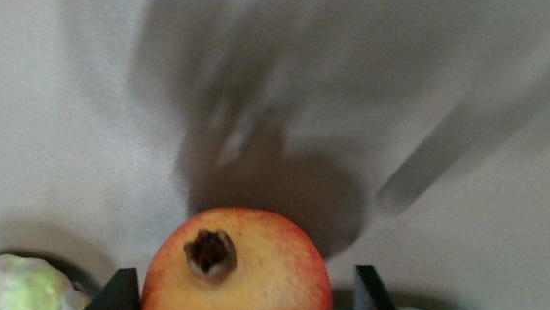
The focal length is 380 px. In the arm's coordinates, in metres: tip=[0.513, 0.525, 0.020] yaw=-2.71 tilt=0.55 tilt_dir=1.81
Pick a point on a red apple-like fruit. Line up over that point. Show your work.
Red apple-like fruit: at (237, 291)
Spot straight below the gripper: (254, 235)
Gap right in the picture ≈ 0.001 m
Gap up in the picture ≈ 0.029 m (measured parallel to the ground, though from here the point appears below the landing spot)
Picture right, in the arm's axes = (cos(yaw), sin(yaw)) = (cos(-2.71), sin(-2.71)) = (-0.908, -0.418)
Picture up, in the arm's axes = (-sin(yaw), cos(yaw)) = (0.418, -0.908)
Move = gap right × picture right + gap up × picture up = 0.001 × (-0.908, -0.418) + 0.029 × (0.418, -0.908) = (0.011, -0.027) m
New position = tip + move = (0.513, 0.525) + (0.011, -0.027) = (0.524, 0.498) m
Length of the move = √(0.011² + (-0.027)²) = 0.029 m
Lined up already (within 0.02 m)? 0.029 ≥ 0.02, so no
